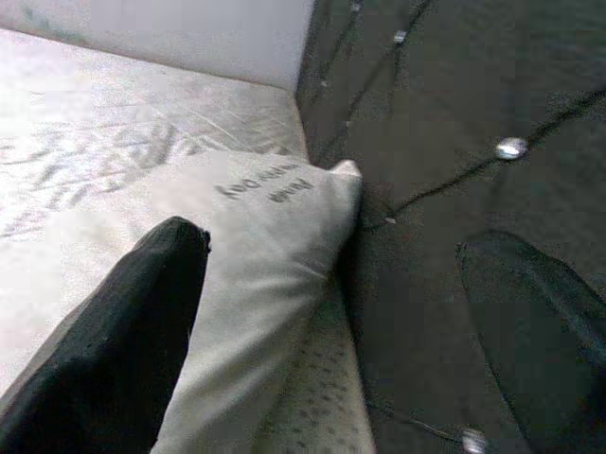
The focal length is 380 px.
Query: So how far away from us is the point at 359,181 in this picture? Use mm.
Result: 572 millimetres
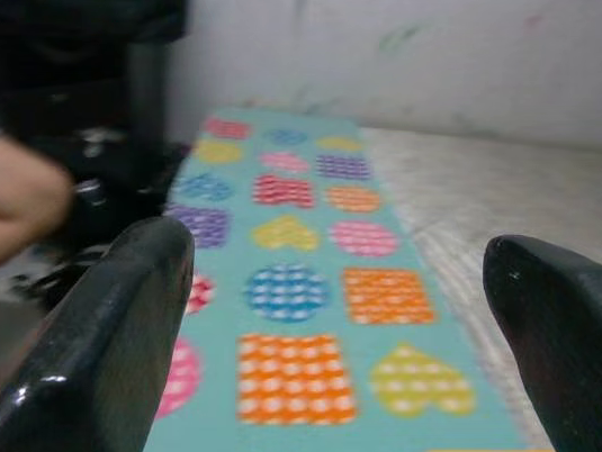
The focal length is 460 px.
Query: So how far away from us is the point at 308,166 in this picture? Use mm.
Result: 1084 millimetres
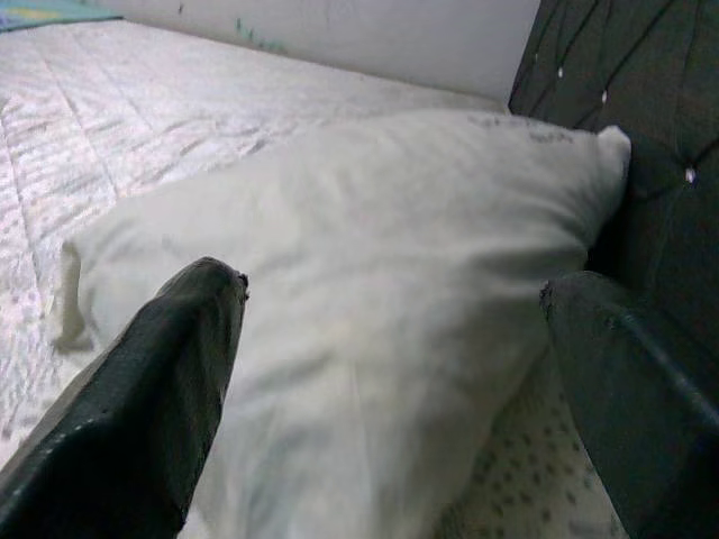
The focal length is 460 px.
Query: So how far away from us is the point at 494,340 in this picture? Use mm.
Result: 242 millimetres
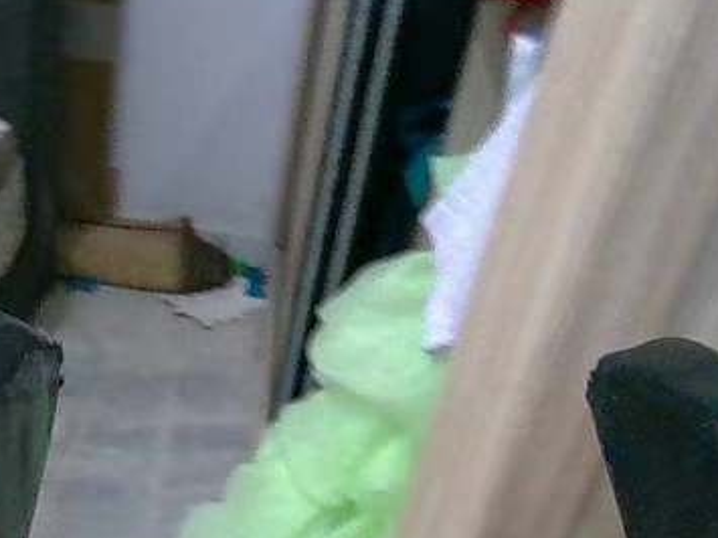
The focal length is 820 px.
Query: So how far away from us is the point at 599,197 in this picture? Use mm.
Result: 120 millimetres
